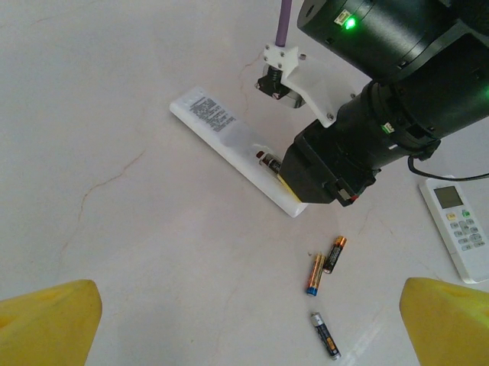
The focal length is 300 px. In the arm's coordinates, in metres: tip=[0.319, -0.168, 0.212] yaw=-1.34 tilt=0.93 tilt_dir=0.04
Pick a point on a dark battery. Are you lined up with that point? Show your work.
Dark battery: at (340, 242)
Spot straight below the gripper: (195, 316)
Offset right in the image ≈ 0.148 m
Offset up in the image ≈ 0.073 m
Image right, in the arm's axes = (cos(yaw), sin(yaw)) = (cos(-1.34), sin(-1.34)) = (0.229, -0.973)
Image up, in the arm's axes = (-sin(yaw), cos(yaw)) = (0.973, 0.229)
Move = offset right * image right + offset up * image up = 0.148 * (0.229, -0.973) + 0.073 * (0.973, 0.229) = (0.105, -0.127) m
New position = tip + move = (0.319, -0.168) + (0.105, -0.127) = (0.424, -0.295) m
Length of the move = sqrt(0.105^2 + (-0.127)^2) = 0.165 m
Lined up (within 0.02 m)? 0.165 >= 0.02, so no
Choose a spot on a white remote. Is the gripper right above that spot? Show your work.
White remote: at (464, 236)
Spot straight below the gripper: (195, 316)
Offset right in the image ≈ 0.311 m
Offset up in the image ≈ 0.087 m
Image right, in the arm's axes = (cos(yaw), sin(yaw)) = (cos(-1.34), sin(-1.34)) = (0.229, -0.973)
Image up, in the arm's axes = (-sin(yaw), cos(yaw)) = (0.973, 0.229)
Move = offset right * image right + offset up * image up = 0.311 * (0.229, -0.973) + 0.087 * (0.973, 0.229) = (0.156, -0.283) m
New position = tip + move = (0.319, -0.168) + (0.156, -0.283) = (0.475, -0.451) m
Length of the move = sqrt(0.156^2 + (-0.283)^2) = 0.323 m
Lined up (within 0.02 m)? 0.323 >= 0.02, so no
